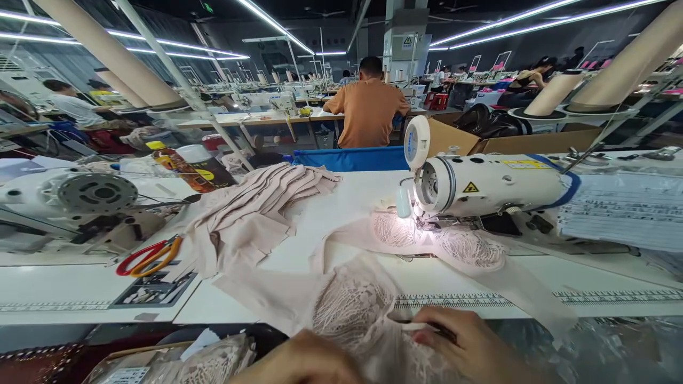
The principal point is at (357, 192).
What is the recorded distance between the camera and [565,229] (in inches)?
9.70

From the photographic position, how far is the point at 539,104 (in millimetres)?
401

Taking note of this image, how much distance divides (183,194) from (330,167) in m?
0.596

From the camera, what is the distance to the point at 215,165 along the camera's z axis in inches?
19.55

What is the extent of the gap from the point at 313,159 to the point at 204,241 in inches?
23.96

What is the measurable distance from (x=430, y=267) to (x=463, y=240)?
10.4cm

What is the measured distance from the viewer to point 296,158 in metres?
0.831

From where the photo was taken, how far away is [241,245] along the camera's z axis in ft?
1.234

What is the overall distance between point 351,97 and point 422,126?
108.9 centimetres

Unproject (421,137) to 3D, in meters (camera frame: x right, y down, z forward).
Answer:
(0.096, -0.109, 0.251)

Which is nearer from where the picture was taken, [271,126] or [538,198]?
[538,198]

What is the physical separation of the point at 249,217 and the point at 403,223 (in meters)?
0.356

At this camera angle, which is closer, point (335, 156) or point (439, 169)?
point (439, 169)

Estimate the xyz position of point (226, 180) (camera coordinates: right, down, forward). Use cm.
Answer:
(-43.4, -4.9, 55.6)

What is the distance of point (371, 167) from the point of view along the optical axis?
3.078ft

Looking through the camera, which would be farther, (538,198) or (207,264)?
(207,264)

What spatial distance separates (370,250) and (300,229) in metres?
0.185

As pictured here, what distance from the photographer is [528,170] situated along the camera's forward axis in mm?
233

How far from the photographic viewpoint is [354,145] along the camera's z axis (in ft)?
4.109

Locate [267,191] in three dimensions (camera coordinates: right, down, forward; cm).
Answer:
(-22.9, -0.1, 43.0)

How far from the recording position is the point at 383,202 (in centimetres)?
49.2

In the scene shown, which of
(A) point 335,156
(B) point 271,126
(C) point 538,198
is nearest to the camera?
(C) point 538,198

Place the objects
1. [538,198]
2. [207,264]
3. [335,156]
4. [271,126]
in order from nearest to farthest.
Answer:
[538,198] → [207,264] → [335,156] → [271,126]
